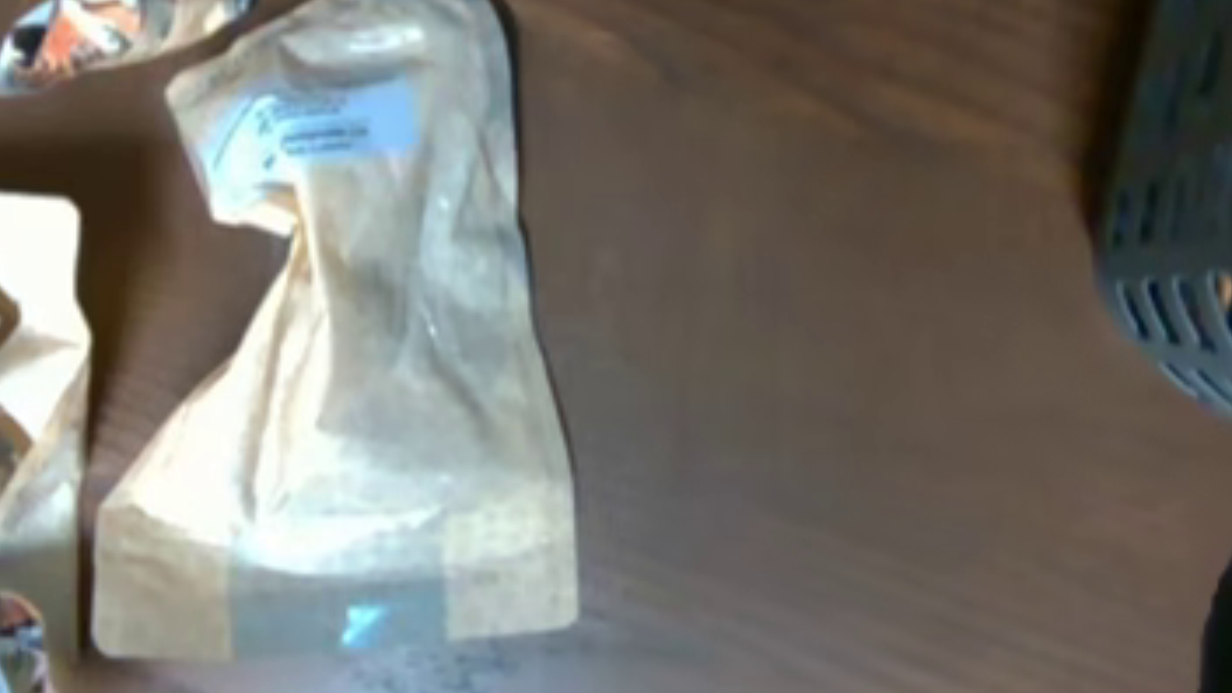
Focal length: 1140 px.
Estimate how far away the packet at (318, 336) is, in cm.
37.0
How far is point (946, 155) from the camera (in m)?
0.387
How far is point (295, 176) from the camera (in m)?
0.339
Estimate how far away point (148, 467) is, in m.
0.341
